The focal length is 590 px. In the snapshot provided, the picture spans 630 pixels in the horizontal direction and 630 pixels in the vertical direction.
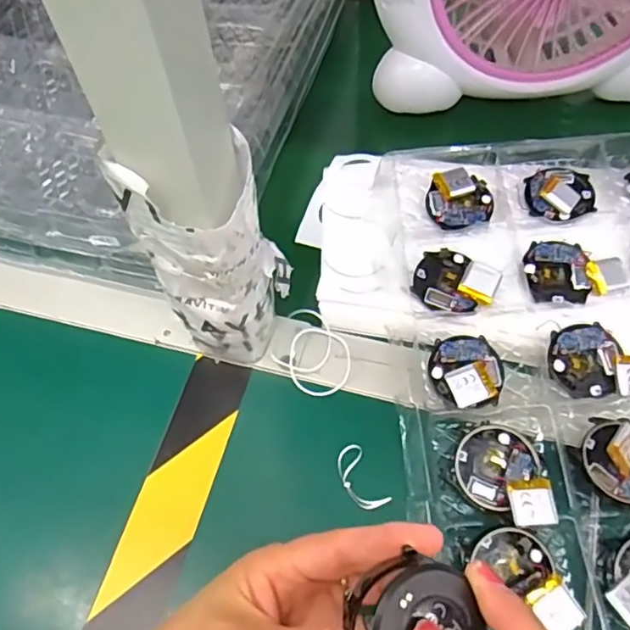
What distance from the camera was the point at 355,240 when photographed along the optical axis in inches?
15.29

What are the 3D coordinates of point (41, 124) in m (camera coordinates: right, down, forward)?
(-0.190, -0.133, 0.409)

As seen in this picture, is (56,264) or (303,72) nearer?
(56,264)

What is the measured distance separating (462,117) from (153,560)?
419 millimetres

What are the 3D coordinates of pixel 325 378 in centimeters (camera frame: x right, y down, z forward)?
(0.6, 4.0, 37.3)

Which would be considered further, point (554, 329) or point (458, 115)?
point (458, 115)

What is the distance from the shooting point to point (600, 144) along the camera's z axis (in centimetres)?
39.7

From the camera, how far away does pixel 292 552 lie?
230 millimetres

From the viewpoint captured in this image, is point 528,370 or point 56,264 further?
point 56,264

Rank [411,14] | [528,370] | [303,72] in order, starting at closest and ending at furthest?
1. [528,370]
2. [411,14]
3. [303,72]

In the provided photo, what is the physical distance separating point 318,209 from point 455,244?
0.096 m

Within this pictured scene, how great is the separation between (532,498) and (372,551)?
124 millimetres

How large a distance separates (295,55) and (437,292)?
0.241 meters

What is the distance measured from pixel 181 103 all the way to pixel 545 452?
10.18 inches

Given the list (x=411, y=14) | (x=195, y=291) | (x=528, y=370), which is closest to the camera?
(x=195, y=291)

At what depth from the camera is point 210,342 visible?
0.348 meters

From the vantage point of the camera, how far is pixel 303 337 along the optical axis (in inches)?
15.34

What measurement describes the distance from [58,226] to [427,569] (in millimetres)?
292

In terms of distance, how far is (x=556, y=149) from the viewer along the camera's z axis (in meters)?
0.404

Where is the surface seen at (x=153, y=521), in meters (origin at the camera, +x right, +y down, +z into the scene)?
(-0.091, 0.116, 0.330)

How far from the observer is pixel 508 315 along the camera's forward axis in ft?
1.165

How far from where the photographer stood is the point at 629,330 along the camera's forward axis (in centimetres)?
34.5

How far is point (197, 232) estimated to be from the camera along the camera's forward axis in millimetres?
265
